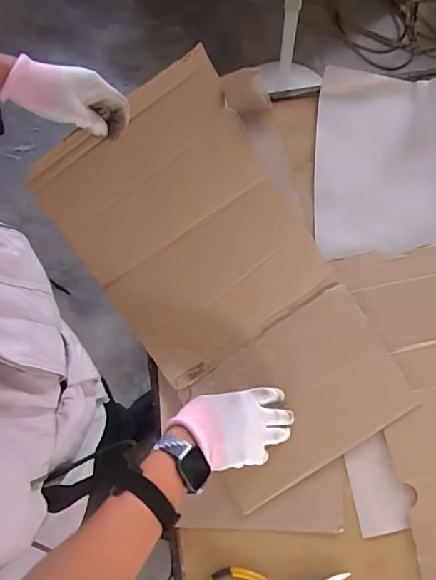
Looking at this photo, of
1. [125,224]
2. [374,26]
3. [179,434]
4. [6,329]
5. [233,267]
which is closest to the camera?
[6,329]

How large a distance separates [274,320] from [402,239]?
241mm

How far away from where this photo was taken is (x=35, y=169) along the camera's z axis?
64.4 cm

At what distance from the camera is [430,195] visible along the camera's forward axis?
74.4cm

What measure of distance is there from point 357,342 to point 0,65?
56.6cm

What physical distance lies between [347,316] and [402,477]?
8.97 inches

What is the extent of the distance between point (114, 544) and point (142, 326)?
0.286 meters

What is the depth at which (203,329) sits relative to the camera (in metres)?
0.666

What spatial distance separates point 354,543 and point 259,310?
32.9cm

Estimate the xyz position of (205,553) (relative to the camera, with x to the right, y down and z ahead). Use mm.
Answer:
(-16, 338, 595)

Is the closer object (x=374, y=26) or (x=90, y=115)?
(x=90, y=115)

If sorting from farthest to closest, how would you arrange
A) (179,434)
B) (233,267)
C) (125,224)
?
(125,224)
(233,267)
(179,434)

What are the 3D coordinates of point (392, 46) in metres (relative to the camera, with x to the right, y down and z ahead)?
(0.653, -0.909, 1.756)

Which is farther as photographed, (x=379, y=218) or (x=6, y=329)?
(x=379, y=218)

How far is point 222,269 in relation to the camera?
26.50 inches

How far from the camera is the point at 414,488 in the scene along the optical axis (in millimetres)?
611

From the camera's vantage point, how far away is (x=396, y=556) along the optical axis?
586 mm

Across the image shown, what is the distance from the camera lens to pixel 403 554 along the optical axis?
1.923ft

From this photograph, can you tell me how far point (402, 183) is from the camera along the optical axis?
2.492 feet

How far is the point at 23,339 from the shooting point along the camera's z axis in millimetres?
336

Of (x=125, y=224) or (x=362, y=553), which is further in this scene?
(x=125, y=224)

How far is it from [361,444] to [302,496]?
0.348 feet

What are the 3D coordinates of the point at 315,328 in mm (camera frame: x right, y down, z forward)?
(143, 56, 682)
